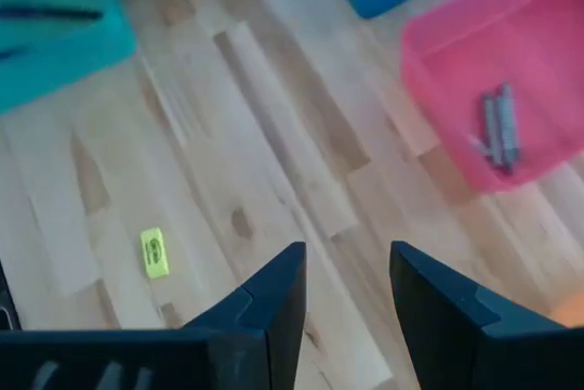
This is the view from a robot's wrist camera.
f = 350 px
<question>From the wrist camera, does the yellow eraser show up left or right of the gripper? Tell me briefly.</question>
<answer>Left, as far as I can tell.</answer>
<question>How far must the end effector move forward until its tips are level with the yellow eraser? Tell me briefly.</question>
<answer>0.233 m in the pointing direction.</answer>
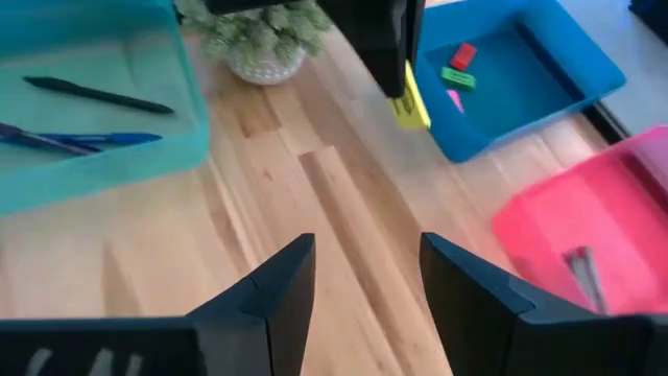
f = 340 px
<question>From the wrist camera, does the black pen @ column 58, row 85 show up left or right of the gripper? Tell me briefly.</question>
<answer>Left, as far as I can tell.</answer>
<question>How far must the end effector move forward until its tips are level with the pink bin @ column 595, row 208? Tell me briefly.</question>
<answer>0.284 m in the pointing direction.</answer>
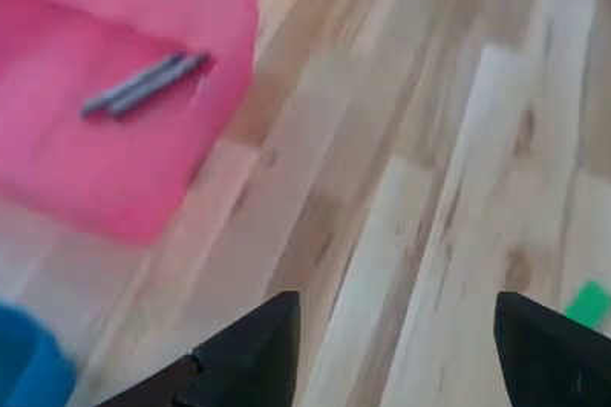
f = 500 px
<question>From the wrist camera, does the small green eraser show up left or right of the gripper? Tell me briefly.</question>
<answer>Right, as far as I can tell.</answer>
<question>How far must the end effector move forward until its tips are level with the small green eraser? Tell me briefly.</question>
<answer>0.197 m in the pointing direction.</answer>
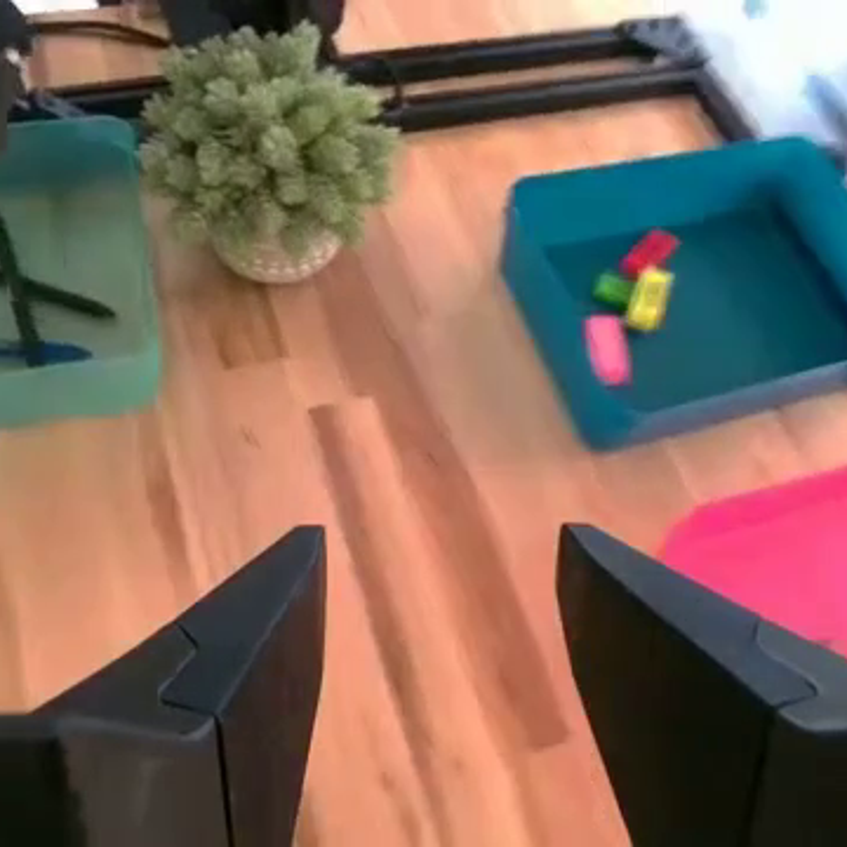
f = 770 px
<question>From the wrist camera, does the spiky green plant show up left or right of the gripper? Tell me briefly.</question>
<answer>Left, as far as I can tell.</answer>
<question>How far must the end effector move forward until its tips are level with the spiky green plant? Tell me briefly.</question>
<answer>0.336 m in the pointing direction.</answer>
